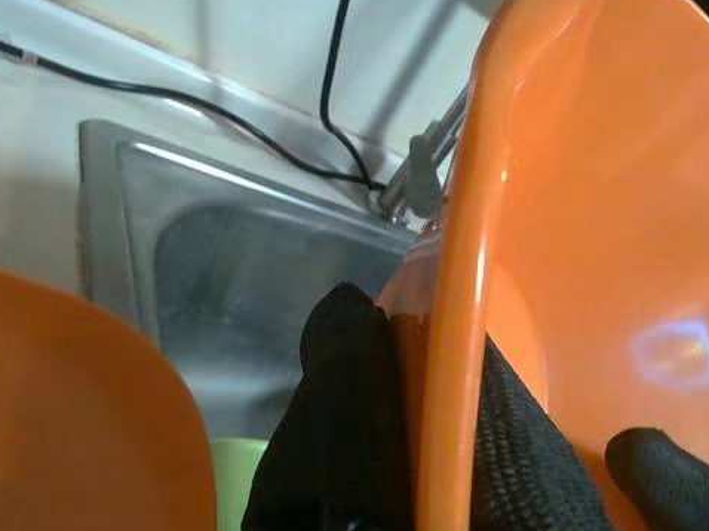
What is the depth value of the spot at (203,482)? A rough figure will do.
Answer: About 0.19 meters
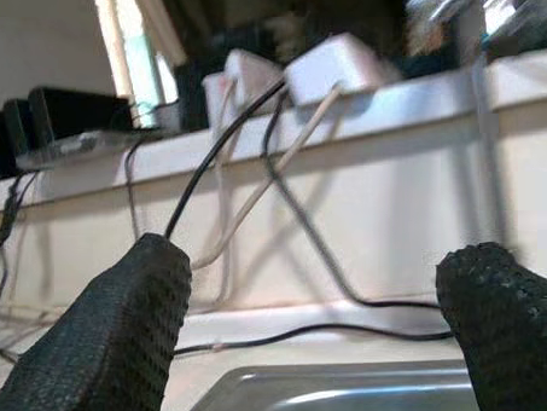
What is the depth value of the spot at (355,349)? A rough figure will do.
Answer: About 0.46 meters
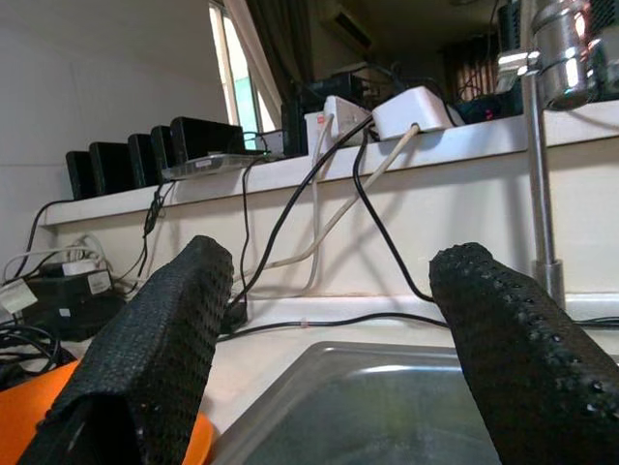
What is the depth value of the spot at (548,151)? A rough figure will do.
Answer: About 0.41 meters
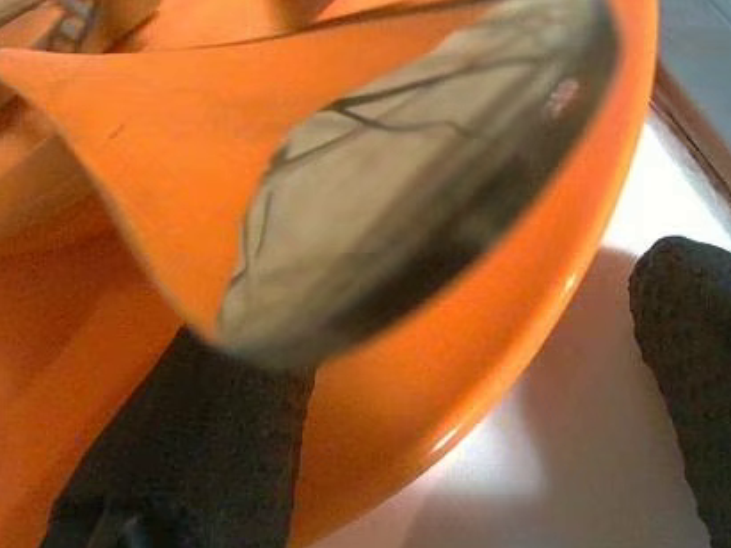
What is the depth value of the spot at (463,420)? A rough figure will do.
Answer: About 0.08 meters
